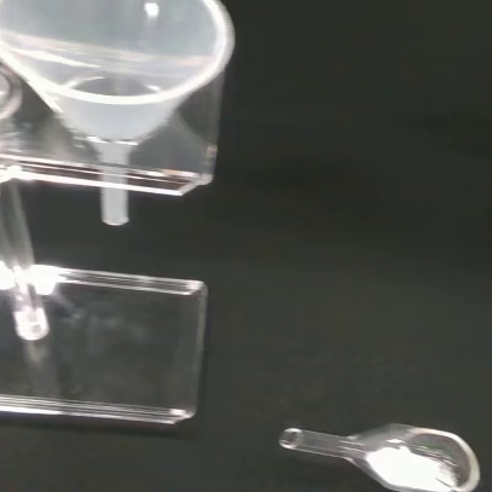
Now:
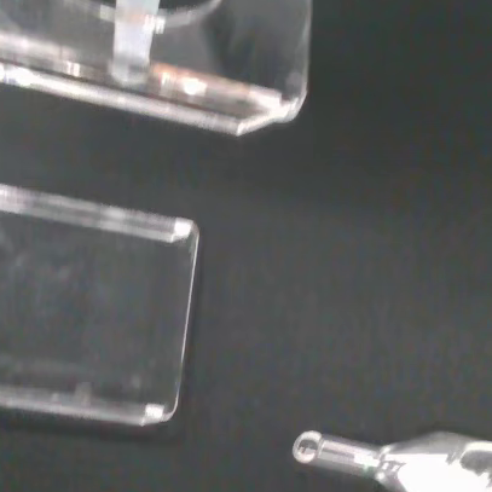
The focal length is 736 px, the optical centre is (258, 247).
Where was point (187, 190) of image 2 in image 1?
[200, 257]
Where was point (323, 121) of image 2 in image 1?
[306, 197]
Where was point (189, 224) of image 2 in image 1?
[199, 282]
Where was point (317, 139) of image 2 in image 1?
[301, 211]
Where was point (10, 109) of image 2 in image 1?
[69, 210]
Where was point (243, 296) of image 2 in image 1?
[243, 331]
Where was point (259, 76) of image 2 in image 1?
[189, 167]
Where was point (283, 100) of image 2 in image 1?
[203, 179]
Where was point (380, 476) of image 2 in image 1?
[350, 457]
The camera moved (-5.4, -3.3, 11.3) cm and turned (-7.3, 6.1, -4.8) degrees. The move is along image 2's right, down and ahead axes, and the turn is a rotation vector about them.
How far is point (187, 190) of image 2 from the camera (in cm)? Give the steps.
In image 1: (200, 257)
Lens distortion: small
Without the rotation = (200, 257) rotated by (7.3, -6.1, 4.8) degrees = (123, 154)
Parallax in x = 123 − 187 = -64 px
Pixels from centre = 123 − 258 = -135 px
Depth = (focal length × move right − pixels from centre × move ahead) / parallax = (736 × (-5.4) − (-135) × 11.3) / (-64) = (-3974.4 − (-1525.5)) / (-64) = -2448.9 / (-64) = 38.3 cm
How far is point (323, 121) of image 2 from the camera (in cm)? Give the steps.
In image 1: (306, 197)
Lens distortion: small
Without the rotation = (306, 197) rotated by (7.3, -6.1, 4.8) degrees = (236, 103)
Parallax in x = 236 − 323 = -87 px
Pixels from centre = 236 − 258 = -22 px
Depth = (focal length × move right − pixels from centre × move ahead) / parallax = (736 × (-5.4) − (-22) × 11.3) / (-87) = (-3974.4 − (-248.6)) / (-87) = -3725.8 / (-87) = 42.8 cm
